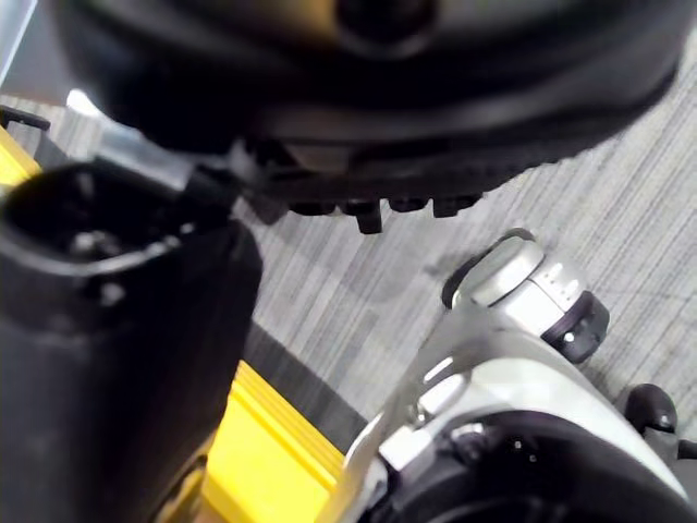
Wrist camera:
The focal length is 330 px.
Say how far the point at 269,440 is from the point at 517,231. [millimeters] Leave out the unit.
561
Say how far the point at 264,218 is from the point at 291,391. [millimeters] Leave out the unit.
420
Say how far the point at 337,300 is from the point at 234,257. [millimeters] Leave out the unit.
683
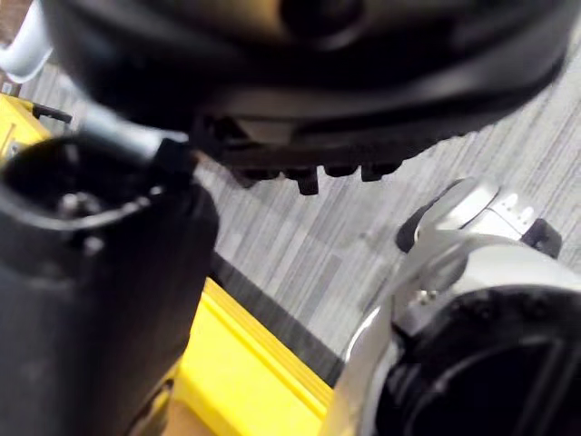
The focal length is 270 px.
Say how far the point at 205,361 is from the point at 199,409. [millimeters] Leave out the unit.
84
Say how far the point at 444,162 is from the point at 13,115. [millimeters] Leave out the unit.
1291
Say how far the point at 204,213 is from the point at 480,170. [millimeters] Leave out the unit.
656
